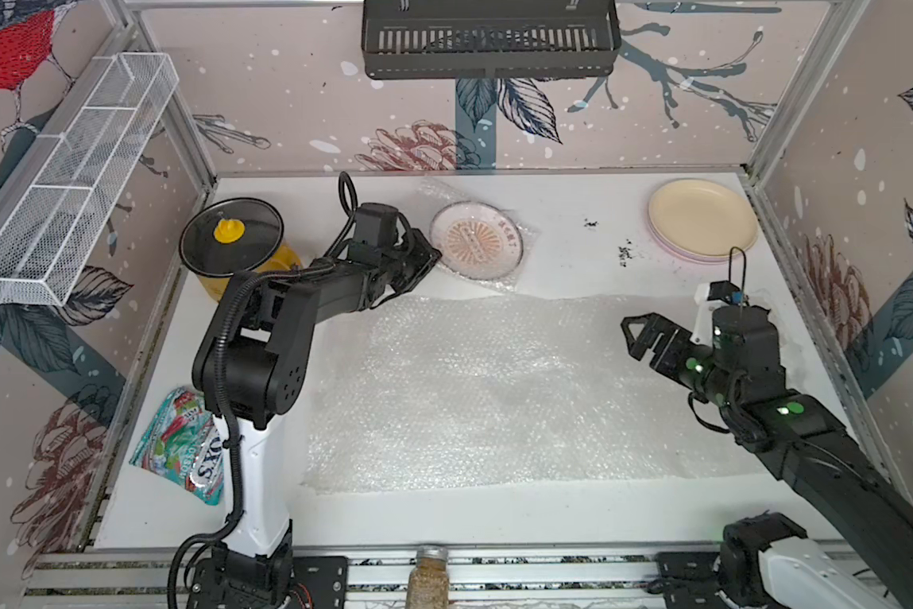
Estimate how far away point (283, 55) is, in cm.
106.7
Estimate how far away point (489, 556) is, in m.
0.778
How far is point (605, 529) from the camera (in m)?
0.803
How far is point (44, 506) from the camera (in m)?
0.786
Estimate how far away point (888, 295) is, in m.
0.875
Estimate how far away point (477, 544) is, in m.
0.797
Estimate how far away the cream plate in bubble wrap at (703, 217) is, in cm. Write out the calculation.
True size ≈ 20.6 cm
Edge pixels: (651, 217), (755, 217)
Size in pixels = 755 - 651 = 104 px
Focal length ≈ 580 px
Depth = focal length · true size / size in pixels = 580 · 20.6 / 104 = 114.9 cm
